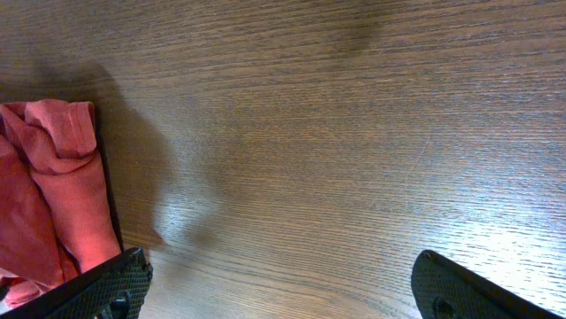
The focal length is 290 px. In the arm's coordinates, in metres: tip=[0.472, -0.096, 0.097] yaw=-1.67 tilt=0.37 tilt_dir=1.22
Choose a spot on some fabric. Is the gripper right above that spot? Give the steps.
Fabric: pixel (57, 237)
Going straight down, the gripper lands at: (337, 162)
Offset right in the picture ≈ -0.248 m
Offset up in the picture ≈ -0.094 m
Picture right, in the arm's axes = (cos(yaw), sin(yaw)) = (cos(-1.67), sin(-1.67)) = (-0.099, -0.995)
Picture up, in the arm's axes = (-sin(yaw), cos(yaw)) = (0.995, -0.099)
Move = offset right × picture right + offset up × picture up = -0.248 × (-0.099, -0.995) + (-0.094) × (0.995, -0.099) = (-0.069, 0.256) m
Goal = tip + move = (0.472, -0.096) + (-0.069, 0.256) = (0.403, 0.160) m
Distance to move = √((-0.069)² + 0.256²) = 0.265 m
Lined up (within 0.02 m)? 0.265 ≥ 0.02, so no
